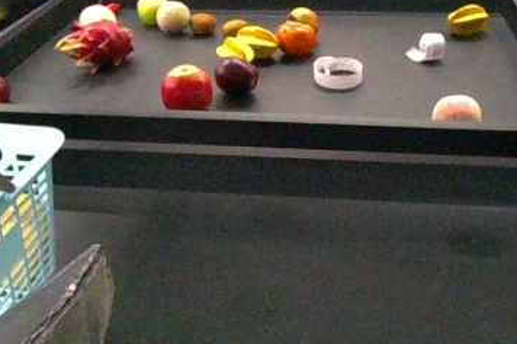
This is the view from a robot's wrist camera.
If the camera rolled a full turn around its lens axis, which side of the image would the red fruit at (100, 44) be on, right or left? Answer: left
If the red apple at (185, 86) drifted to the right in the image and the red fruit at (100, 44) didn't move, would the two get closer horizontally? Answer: no
